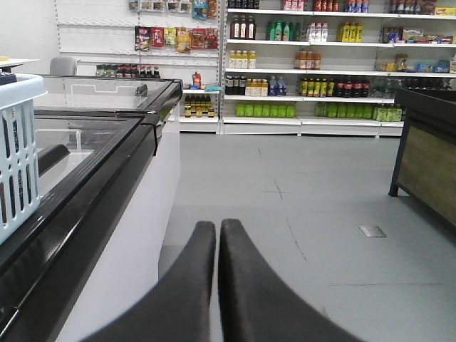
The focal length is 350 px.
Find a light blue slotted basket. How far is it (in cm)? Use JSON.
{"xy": [18, 153], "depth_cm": 35.9}
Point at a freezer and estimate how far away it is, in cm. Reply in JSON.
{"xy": [85, 178], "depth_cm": 53.3}
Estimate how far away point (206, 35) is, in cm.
407.6
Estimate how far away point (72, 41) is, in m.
4.090
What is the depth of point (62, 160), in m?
0.643
